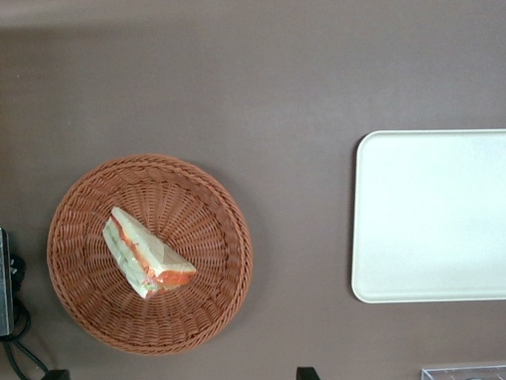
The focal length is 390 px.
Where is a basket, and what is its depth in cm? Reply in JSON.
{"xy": [211, 189], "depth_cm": 53.3}
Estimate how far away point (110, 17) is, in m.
0.541
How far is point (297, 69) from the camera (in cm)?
55.6
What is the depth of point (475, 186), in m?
0.590
